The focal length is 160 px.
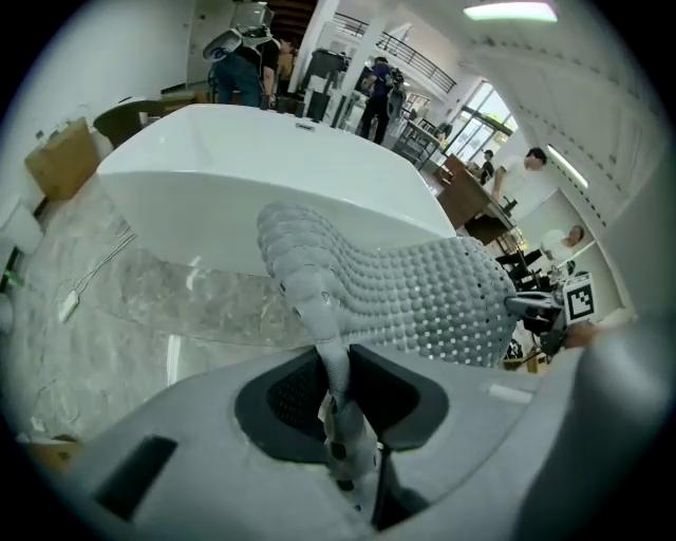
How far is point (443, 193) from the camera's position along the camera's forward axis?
4.637ft

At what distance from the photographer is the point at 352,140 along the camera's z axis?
2.569 feet

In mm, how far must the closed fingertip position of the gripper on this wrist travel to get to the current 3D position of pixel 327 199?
393

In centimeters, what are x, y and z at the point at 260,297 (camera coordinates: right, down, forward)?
(-38.7, 15.2, 74.5)

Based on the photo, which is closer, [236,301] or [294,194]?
[294,194]

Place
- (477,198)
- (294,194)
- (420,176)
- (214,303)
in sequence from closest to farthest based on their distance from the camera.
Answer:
(294,194)
(214,303)
(420,176)
(477,198)

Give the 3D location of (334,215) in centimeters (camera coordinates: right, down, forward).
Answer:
(-1.1, -15.8, 47.0)

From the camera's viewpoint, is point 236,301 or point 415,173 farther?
point 415,173

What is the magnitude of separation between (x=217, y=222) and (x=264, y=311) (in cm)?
45.8

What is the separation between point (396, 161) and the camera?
2.834ft

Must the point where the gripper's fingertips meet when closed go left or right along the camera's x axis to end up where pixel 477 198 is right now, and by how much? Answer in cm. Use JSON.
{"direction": "right", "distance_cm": 122.0}

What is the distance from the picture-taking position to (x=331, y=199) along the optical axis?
419 millimetres

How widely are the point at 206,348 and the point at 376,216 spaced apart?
87.3cm

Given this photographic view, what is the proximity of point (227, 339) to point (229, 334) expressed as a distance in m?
0.026

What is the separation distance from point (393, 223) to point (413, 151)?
3.665 m

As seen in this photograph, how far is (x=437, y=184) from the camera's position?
3.182 metres

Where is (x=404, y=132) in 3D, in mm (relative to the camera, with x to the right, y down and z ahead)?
(1354, -2756, 2550)

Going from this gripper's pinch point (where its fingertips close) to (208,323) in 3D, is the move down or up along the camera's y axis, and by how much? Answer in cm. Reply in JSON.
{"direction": "down", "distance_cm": 20.7}

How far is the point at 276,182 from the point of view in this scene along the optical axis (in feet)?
1.193

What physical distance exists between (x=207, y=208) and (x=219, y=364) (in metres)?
0.628

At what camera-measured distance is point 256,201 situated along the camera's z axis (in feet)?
1.322

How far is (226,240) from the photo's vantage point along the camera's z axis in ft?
1.760

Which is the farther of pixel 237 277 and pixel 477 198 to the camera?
pixel 477 198

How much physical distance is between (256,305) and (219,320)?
189mm

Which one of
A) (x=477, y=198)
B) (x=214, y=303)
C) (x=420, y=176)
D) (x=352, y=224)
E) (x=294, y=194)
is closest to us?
(x=294, y=194)

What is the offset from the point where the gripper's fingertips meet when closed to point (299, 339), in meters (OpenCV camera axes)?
(-0.192, 0.296, 0.606)

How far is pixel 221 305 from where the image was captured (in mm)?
650
